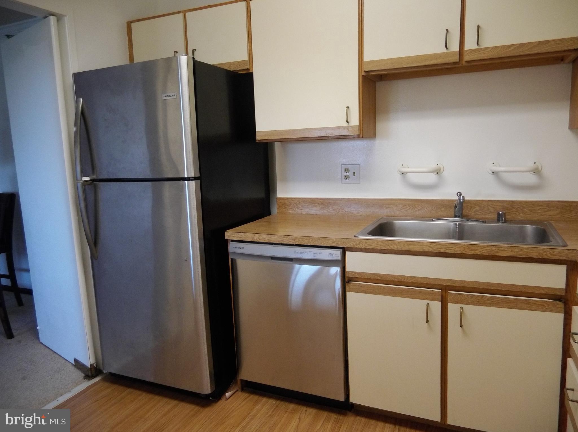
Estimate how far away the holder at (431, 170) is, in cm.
225.3
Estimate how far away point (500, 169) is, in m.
2.031
